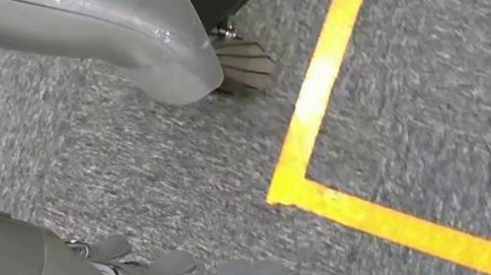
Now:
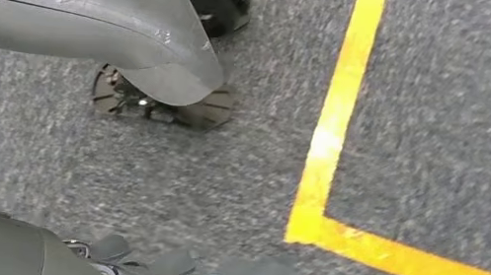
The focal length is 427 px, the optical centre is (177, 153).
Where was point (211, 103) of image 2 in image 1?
hidden
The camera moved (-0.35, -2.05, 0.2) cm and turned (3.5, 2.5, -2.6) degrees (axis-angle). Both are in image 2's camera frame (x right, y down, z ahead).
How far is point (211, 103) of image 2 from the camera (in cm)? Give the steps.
In image 1: hidden, so can't triangulate
Depth ~ 70.3 cm
